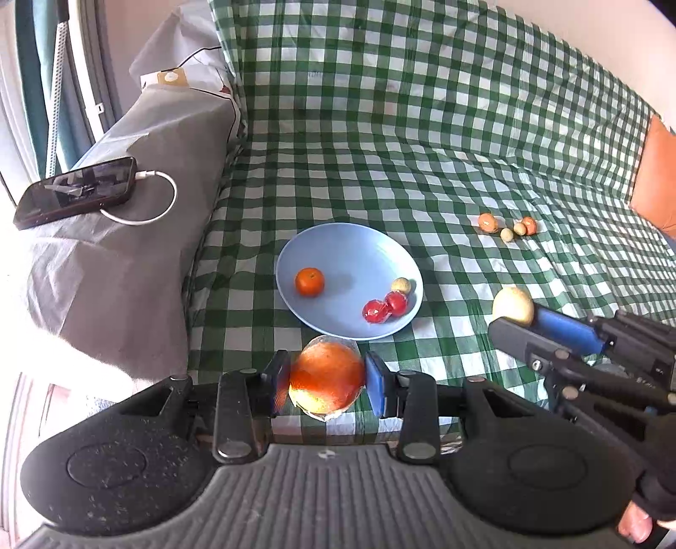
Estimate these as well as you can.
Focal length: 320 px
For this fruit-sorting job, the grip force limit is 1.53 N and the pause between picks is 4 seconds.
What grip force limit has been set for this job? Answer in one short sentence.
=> The grip force limit is 1.53 N.
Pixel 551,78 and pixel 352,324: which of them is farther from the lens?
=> Pixel 551,78.
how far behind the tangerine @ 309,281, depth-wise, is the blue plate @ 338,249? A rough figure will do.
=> 3 in.
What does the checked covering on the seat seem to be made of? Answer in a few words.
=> Woven fabric
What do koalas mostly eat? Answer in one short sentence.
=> Koalas mostly eat eucalyptus leaves.
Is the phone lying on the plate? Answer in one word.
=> No
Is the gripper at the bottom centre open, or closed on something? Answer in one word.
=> Closed
